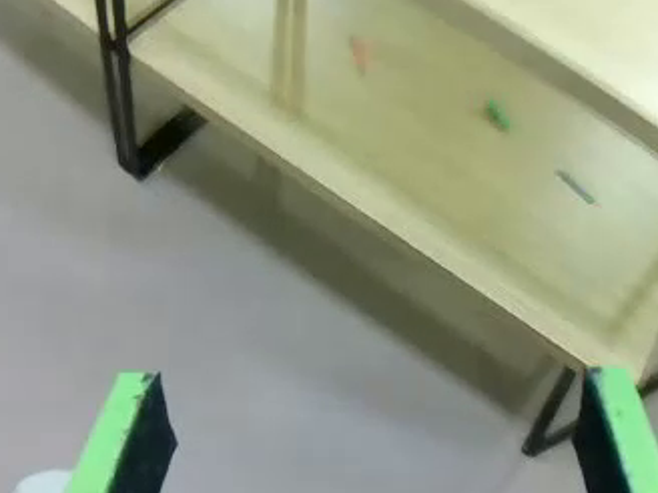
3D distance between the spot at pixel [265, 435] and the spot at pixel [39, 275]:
0.220 m
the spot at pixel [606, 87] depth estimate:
0.264 m
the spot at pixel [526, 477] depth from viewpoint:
0.540 m
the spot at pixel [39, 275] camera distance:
0.553 m
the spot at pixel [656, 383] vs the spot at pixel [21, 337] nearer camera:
the spot at pixel [656, 383]
